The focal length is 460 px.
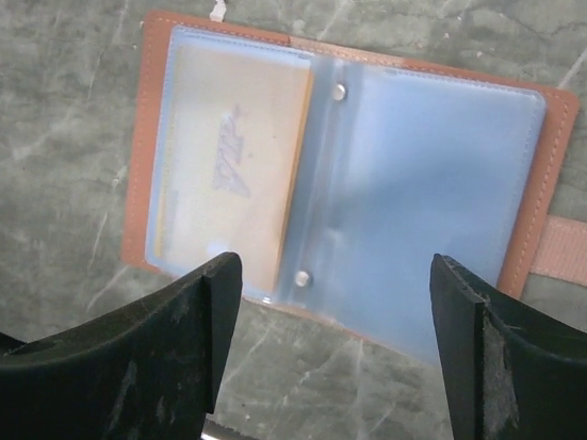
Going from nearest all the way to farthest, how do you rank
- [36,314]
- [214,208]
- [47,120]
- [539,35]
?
[539,35] < [214,208] < [47,120] < [36,314]

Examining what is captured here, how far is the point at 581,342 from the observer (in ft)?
0.234

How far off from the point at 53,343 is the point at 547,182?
0.146 metres

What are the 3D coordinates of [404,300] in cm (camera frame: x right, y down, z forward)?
(4.1, 2.9, 16.5)

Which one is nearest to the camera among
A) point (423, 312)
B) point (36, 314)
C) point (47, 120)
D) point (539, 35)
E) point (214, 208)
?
point (539, 35)

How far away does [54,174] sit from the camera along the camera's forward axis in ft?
0.720

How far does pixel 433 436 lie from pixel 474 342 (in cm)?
10.9

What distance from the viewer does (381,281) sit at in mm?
167

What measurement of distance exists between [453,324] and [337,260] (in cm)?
6.6

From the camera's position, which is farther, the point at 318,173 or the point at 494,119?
the point at 318,173

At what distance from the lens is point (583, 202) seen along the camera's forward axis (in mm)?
146

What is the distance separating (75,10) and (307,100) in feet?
0.355

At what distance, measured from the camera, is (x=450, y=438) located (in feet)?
0.586

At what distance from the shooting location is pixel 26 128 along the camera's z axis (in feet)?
0.721

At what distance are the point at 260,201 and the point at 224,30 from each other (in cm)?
6.6

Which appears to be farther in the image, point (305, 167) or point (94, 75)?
point (94, 75)

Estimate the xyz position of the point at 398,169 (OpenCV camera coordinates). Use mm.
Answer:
(37, -18, 158)

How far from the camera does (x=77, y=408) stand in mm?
67

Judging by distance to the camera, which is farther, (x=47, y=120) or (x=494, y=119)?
(x=47, y=120)

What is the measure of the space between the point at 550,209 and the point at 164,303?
126 mm

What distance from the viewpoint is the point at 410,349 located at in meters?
0.174

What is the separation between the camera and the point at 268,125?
175mm

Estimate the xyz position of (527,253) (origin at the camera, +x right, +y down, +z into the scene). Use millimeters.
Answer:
(82, 12, 153)
